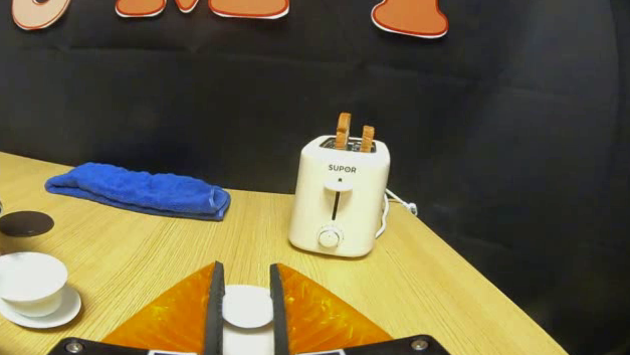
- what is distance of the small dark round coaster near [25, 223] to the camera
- approx. 36.6 cm
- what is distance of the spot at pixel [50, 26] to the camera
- approx. 51.4 cm
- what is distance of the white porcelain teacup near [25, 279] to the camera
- approx. 18.8 cm
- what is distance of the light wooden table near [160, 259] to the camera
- approx. 40.1 cm
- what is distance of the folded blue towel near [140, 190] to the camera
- approx. 56.6 cm
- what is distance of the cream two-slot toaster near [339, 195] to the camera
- approx. 42.7 cm
